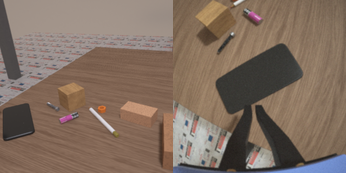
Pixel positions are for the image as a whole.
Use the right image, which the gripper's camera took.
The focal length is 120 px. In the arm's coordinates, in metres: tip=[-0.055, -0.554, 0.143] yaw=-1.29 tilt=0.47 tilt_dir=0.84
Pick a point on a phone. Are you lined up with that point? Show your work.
Phone: at (258, 78)
Where the gripper would land: (260, 106)
Offset right in the image ≈ 0.000 m
Offset up in the image ≈ 0.048 m
Image right, in the arm's axes = (cos(yaw), sin(yaw)) = (cos(-1.29), sin(-1.29)) = (0.277, -0.961)
Image up, in the arm's axes = (-sin(yaw), cos(yaw)) = (0.961, 0.277)
Move = offset right · image right + offset up · image up = 0.000 · (0.277, -0.961) + 0.048 · (0.961, 0.277) = (0.046, 0.013) m
New position = tip + move = (-0.055, -0.554) + (0.046, 0.013) = (-0.009, -0.541) m
Length of the move = √(0.046² + 0.013²) = 0.048 m
Lined up (within 0.02 m)? 0.048 ≥ 0.02, so no
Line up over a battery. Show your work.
Battery: at (253, 16)
Where the gripper would land: (260, 106)
Offset right in the image ≈ -0.003 m
Offset up in the image ≈ 0.179 m
Image right, in the arm's axes = (cos(yaw), sin(yaw)) = (cos(-1.29), sin(-1.29)) = (0.277, -0.961)
Image up, in the arm's axes = (-sin(yaw), cos(yaw)) = (0.961, 0.277)
Move = offset right · image right + offset up · image up = -0.003 · (0.277, -0.961) + 0.179 · (0.961, 0.277) = (0.171, 0.052) m
New position = tip + move = (-0.055, -0.554) + (0.171, 0.052) = (0.116, -0.502) m
Length of the move = √(0.171² + 0.052²) = 0.179 m
Already lined up (within 0.02 m)? 0.179 ≥ 0.02, so no
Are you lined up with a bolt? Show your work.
Bolt: at (226, 41)
Where the gripper would land: (260, 106)
Offset right in the image ≈ -0.061 m
Offset up in the image ≈ 0.130 m
Image right, in the arm's axes = (cos(yaw), sin(yaw)) = (cos(-1.29), sin(-1.29)) = (0.277, -0.961)
Image up, in the arm's axes = (-sin(yaw), cos(yaw)) = (0.961, 0.277)
Move = offset right · image right + offset up · image up = -0.061 · (0.277, -0.961) + 0.130 · (0.961, 0.277) = (0.108, 0.095) m
New position = tip + move = (-0.055, -0.554) + (0.108, 0.095) = (0.053, -0.459) m
Length of the move = √(0.108² + 0.095²) = 0.144 m
Lined up (within 0.02 m)? 0.144 ≥ 0.02, so no
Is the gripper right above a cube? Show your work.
Cube: at (216, 18)
Where the gripper would land: (260, 106)
Offset right in the image ≈ -0.065 m
Offset up in the image ≈ 0.160 m
Image right, in the arm's axes = (cos(yaw), sin(yaw)) = (cos(-1.29), sin(-1.29)) = (0.277, -0.961)
Image up, in the arm's axes = (-sin(yaw), cos(yaw)) = (0.961, 0.277)
Move = offset right · image right + offset up · image up = -0.065 · (0.277, -0.961) + 0.160 · (0.961, 0.277) = (0.136, 0.107) m
New position = tip + move = (-0.055, -0.554) + (0.136, 0.107) = (0.081, -0.447) m
Length of the move = √(0.136² + 0.107²) = 0.173 m
Lined up (within 0.02 m)? 0.173 ≥ 0.02, so no
